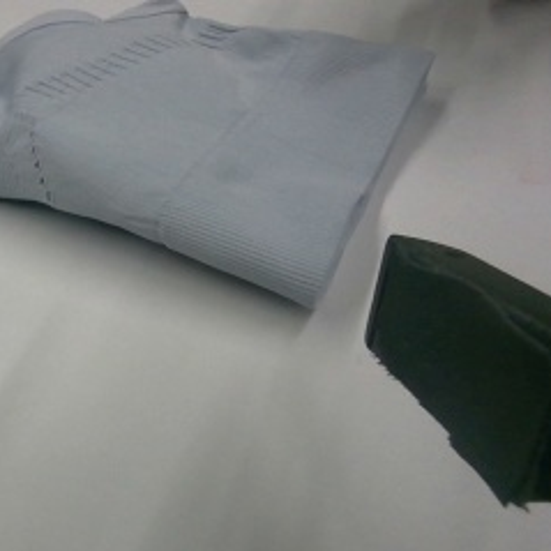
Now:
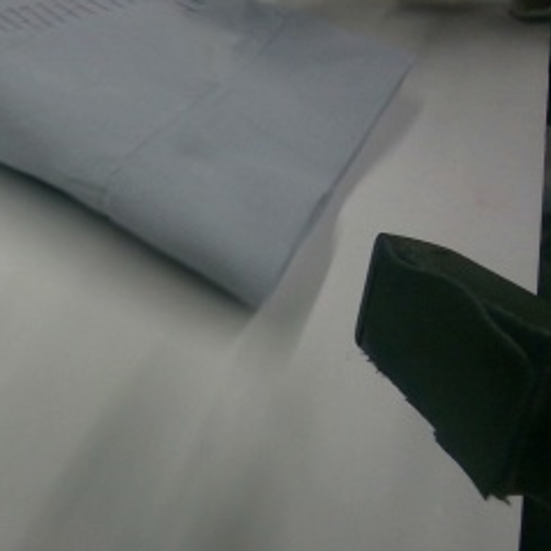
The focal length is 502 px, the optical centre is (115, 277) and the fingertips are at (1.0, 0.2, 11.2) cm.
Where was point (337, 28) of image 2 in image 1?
[353, 40]
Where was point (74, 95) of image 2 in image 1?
[119, 143]
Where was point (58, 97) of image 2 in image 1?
[106, 147]
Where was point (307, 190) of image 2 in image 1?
[344, 194]
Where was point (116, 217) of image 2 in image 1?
[170, 245]
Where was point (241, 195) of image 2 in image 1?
[281, 208]
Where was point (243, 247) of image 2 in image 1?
[289, 255]
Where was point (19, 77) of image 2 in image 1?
[69, 135]
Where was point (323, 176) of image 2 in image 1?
[359, 179]
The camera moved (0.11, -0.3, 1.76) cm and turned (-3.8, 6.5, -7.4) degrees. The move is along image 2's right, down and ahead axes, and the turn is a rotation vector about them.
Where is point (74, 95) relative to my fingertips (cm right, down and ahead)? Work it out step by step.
Match in image 1: (119, 143)
Lens distortion: small
With the camera's turn undone = (119, 143) rotated by (3.8, -6.5, 7.4) degrees = (81, 104)
Parallax in y = 104 - 95 = 9 px, too small to triangulate
Estimated depth ~ 16.9 cm
Right of the camera = (x - centre x) * depth / focal length = (74 - 115) * 16.9 / 502 = -1.4 cm
Down from the camera = (y - centre y) * depth / focal length = (95 - 277) * 16.9 / 502 = -6.1 cm
From the fingertips = (right, down, depth) - fingertips = (-1.4, -6.1, 16.9) - (1.0, 0.2, 11.2) = (-2.4, -6.3, 5.7) cm
Between the fingers? no
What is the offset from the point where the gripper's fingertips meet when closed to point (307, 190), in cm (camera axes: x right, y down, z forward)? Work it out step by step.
Match in image 1: (344, 194)
Lens distortion: small
With the camera's turn undone = (344, 194) rotated by (3.8, -6.5, 7.4) degrees = (291, 190)
Parallax in x = 291 - 307 = -16 px
Pixels from centre = 291 - 115 = 176 px
Depth = (focal length * move right - pixels from centre * move ahead) / parallax = (502 * 0.11 - 176 * 1.76) / (-16) = (55.22 - 309.76) / (-16) = -254.54 / (-16) = 15.9 cm
Right of the camera = (x - centre x) * depth / focal length = (307 - 115) * 15.9 / 502 = 6.1 cm
Down from the camera = (y - centre y) * depth / focal length = (190 - 277) * 15.9 / 502 = -2.8 cm
From the fingertips = (right, down, depth) - fingertips = (6.1, -2.8, 15.9) - (1.0, 0.2, 11.2) = (5.1, -3.0, 4.7) cm
Between the fingers? no
